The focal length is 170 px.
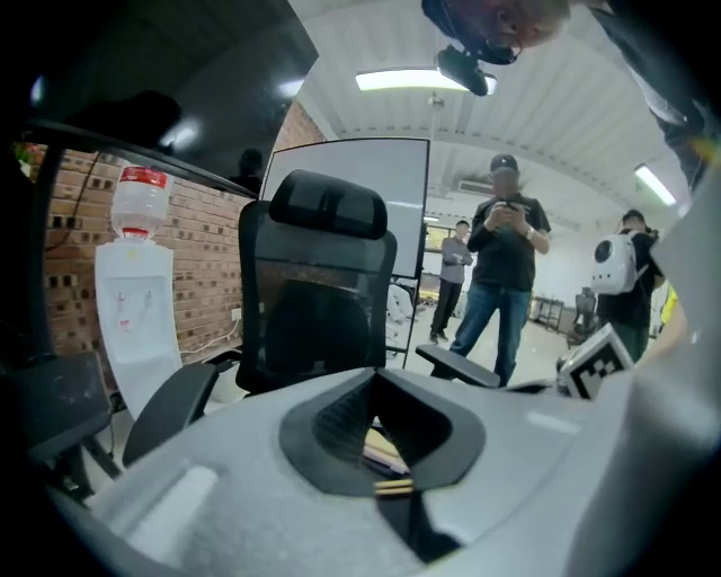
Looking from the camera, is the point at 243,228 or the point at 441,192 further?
the point at 441,192

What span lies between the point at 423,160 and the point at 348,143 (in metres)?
0.47

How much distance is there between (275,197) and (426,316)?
10.924 feet

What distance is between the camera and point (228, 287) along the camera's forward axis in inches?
37.42

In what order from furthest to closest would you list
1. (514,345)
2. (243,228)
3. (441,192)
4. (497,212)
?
(441,192), (514,345), (497,212), (243,228)

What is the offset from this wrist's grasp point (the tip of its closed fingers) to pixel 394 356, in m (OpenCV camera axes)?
(0.270, 0.616, 1.424)

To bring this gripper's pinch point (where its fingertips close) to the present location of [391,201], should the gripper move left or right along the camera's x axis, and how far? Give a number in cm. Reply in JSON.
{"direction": "right", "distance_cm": 13.1}

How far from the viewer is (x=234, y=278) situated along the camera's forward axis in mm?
995

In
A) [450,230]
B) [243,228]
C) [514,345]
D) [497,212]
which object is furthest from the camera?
[450,230]

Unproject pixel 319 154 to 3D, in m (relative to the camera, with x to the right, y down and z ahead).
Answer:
(-0.300, -0.854, 0.917)

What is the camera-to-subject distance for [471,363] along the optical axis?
347 millimetres

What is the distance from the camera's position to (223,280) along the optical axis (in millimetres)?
910

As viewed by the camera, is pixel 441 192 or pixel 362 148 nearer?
pixel 362 148

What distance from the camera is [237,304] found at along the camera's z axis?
103.1 centimetres

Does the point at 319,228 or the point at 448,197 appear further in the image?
the point at 448,197

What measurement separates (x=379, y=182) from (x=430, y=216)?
3.98 metres

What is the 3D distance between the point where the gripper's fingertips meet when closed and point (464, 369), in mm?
329

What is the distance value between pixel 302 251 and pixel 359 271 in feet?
0.58

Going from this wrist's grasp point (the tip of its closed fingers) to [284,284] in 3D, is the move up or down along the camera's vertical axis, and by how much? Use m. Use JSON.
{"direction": "up", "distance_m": 0.058}

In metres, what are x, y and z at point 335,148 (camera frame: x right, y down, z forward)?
(-0.194, -0.880, 0.892)

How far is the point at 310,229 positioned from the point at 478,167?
3180mm

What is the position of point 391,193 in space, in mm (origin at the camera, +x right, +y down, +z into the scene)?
(140, -509, 850)

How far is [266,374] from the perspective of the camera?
0.38 m

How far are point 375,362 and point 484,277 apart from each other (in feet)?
2.29

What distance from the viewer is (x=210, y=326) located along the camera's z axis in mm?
835

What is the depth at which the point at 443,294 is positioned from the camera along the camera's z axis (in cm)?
203.5

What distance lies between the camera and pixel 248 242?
366mm
